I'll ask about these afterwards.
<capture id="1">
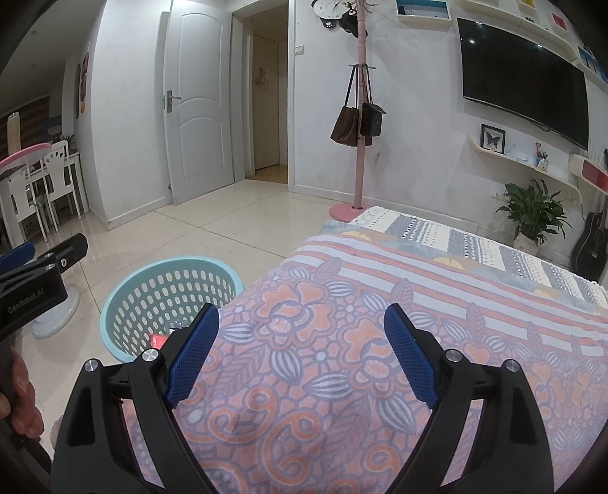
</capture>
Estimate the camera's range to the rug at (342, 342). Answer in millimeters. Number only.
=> 198
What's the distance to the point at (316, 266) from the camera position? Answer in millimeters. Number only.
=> 303
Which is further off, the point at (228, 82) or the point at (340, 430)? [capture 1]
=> point at (228, 82)
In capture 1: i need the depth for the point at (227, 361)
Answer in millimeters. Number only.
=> 175
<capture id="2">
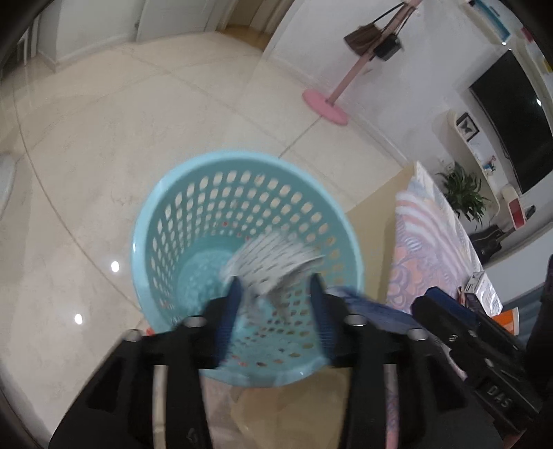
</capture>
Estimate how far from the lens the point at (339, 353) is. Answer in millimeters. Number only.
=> 64
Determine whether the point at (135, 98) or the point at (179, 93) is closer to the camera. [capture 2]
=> point at (135, 98)
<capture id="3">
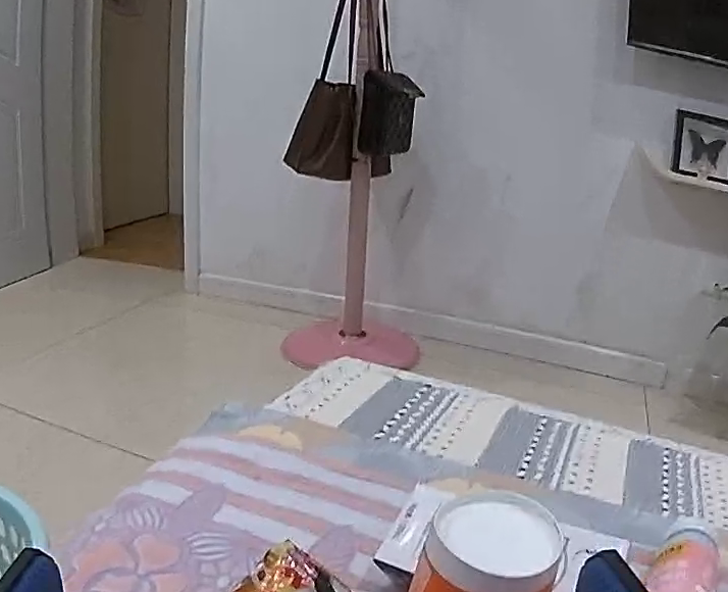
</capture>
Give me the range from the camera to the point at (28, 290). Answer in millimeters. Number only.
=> 2113
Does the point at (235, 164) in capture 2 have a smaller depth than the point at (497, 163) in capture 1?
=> Yes.
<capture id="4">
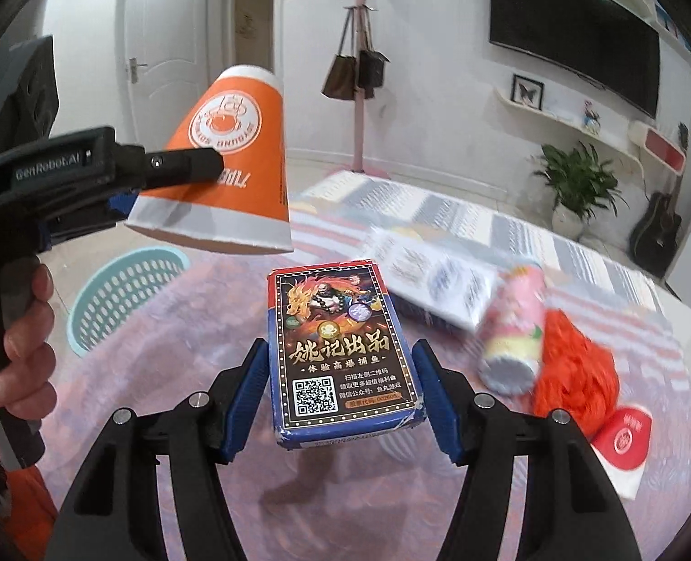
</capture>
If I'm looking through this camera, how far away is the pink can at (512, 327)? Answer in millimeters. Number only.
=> 191
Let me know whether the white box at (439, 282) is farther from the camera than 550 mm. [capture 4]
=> No.
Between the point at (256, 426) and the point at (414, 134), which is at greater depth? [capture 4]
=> point at (414, 134)
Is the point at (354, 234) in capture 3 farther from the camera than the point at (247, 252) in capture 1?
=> Yes.
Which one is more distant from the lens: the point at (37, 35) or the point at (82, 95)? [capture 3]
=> point at (82, 95)
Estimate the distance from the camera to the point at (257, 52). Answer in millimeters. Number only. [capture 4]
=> 2272
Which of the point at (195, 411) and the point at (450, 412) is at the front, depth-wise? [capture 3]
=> point at (450, 412)
